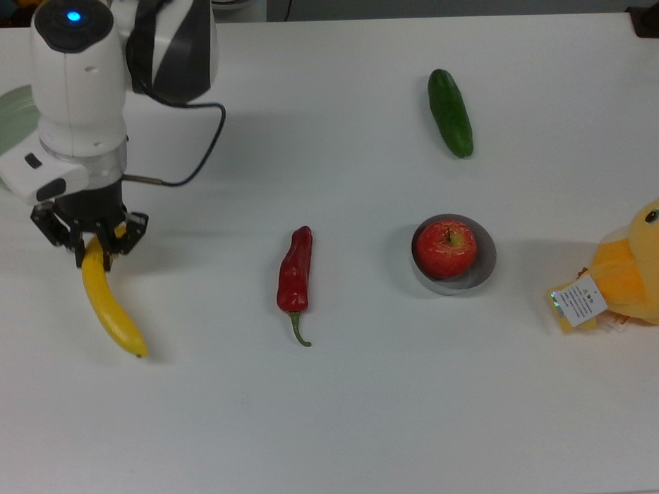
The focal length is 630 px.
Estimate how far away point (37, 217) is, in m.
0.74
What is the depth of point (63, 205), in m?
0.70
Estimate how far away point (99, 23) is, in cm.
55.7
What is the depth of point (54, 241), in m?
0.78
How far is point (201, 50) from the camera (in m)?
0.64
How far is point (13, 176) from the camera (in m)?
0.63
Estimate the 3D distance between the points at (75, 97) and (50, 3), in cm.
8.3
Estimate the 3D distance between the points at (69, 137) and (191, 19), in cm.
17.2
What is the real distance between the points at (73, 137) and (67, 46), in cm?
9.6
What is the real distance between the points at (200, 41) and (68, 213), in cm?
24.1
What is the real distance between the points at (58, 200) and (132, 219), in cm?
9.0
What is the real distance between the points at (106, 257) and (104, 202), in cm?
12.2
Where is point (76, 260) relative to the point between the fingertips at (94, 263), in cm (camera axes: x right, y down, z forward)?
-1.7, -0.4, -2.0
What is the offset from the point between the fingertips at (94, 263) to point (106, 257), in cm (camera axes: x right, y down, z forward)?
2.4, -0.9, -2.8
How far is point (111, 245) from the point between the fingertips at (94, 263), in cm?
6.4
